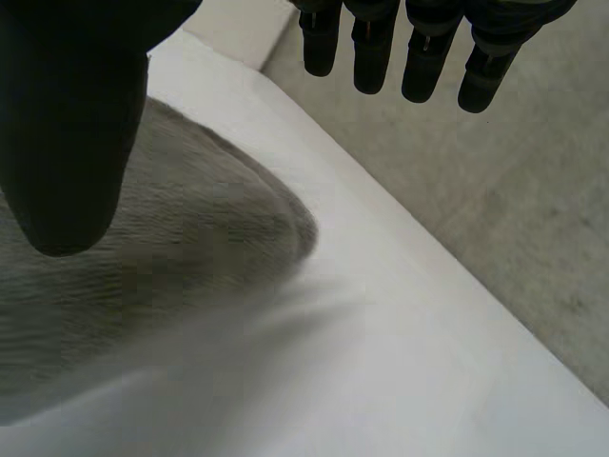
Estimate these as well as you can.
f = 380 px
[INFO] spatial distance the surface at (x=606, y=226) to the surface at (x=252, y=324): 54cm
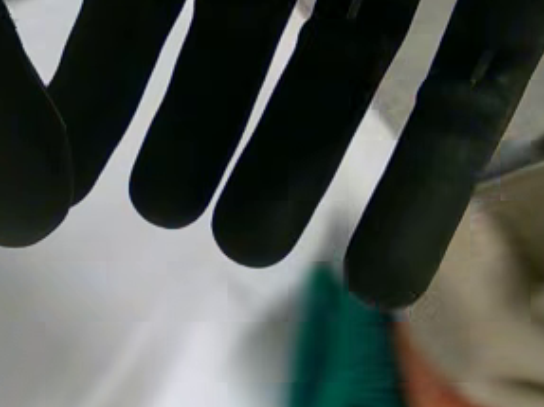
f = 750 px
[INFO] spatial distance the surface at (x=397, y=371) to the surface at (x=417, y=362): 2cm
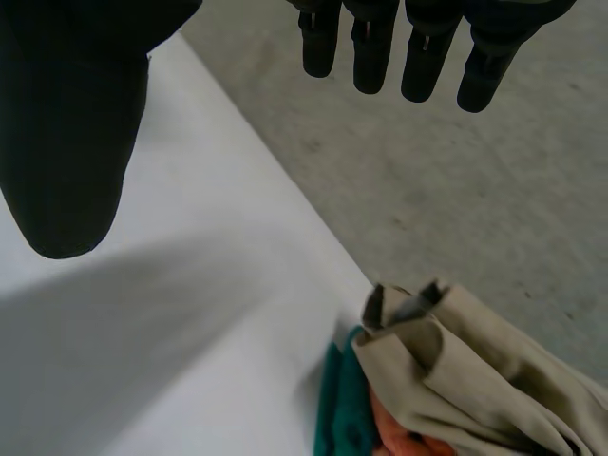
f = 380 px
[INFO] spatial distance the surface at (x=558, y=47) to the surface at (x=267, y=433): 66cm
